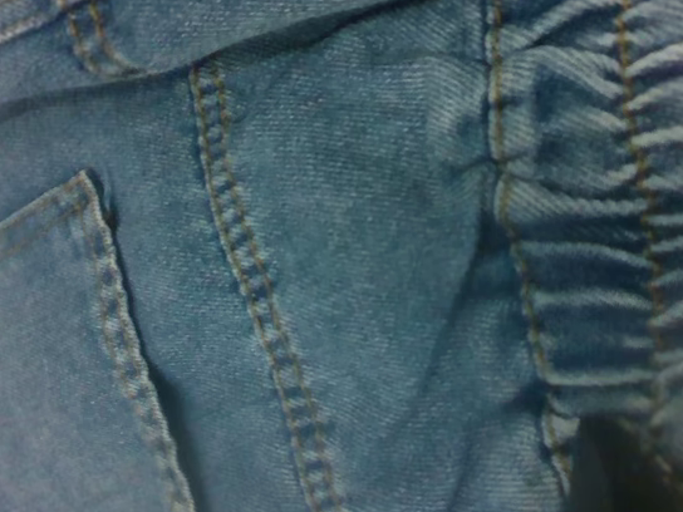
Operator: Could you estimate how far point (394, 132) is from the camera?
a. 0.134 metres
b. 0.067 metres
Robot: a
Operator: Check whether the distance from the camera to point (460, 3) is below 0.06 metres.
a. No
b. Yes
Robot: a
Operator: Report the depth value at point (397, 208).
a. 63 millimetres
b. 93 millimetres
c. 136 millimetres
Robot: c
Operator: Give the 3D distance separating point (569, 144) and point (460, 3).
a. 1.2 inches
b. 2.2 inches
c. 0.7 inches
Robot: a
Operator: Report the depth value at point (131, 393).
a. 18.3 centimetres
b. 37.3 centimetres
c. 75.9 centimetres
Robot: a
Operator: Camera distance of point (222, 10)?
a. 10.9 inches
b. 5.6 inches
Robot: b
